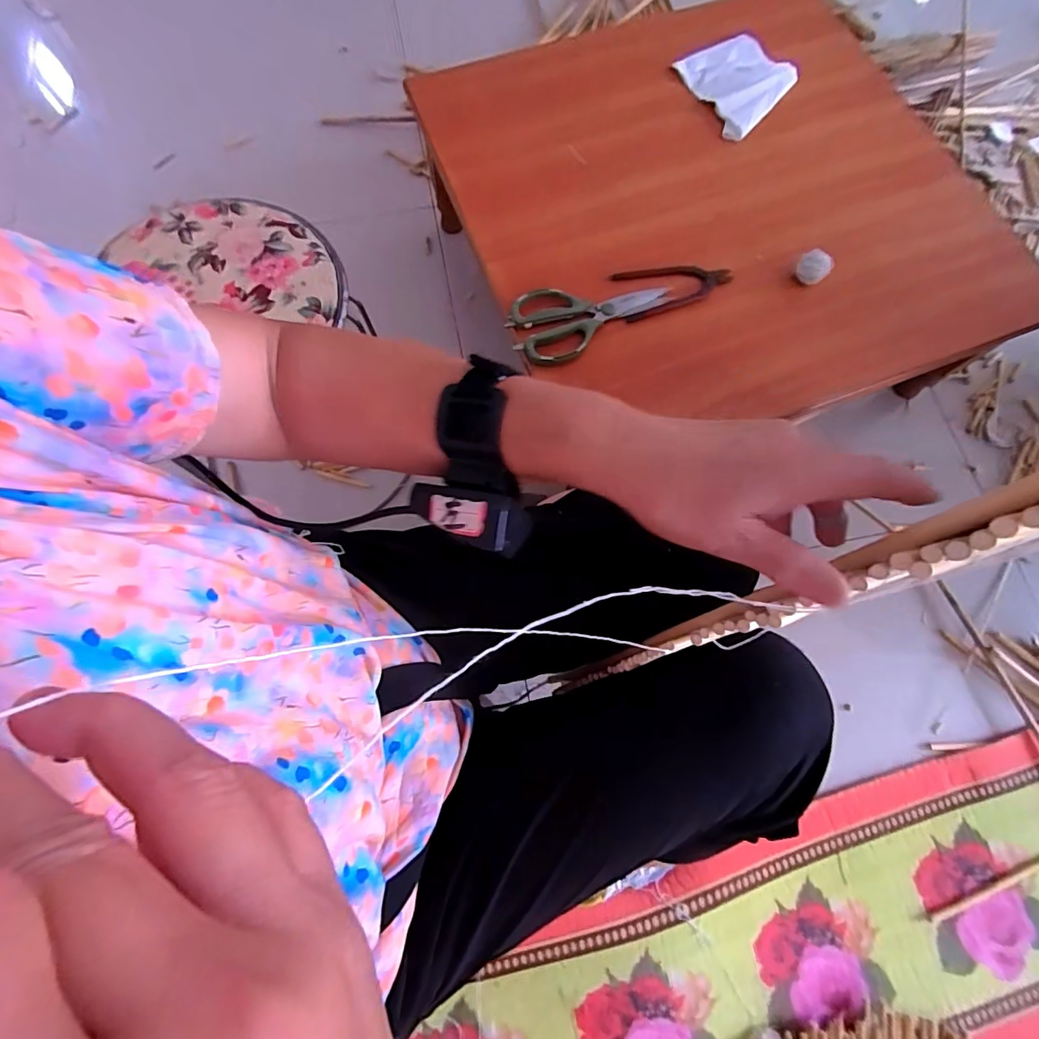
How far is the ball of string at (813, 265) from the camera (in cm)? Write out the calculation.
Edges: (793, 267), (833, 267)
True span: about 5.0 cm
Apparent span = 833 - 793 = 40 px
Focal length: about 490 px
Distance from the camera = focal length * true span / apparent span = 490 * 5.0 / 40 = 61.2 cm
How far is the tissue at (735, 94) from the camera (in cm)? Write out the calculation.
Edges: (687, 56), (747, 136)
True span: about 14.6 cm
Apparent span = sqrt((747 - 687)^2 + (136 - 56)^2) = 100 px
Distance from the camera = focal length * true span / apparent span = 490 * 14.6 / 100 = 71.5 cm
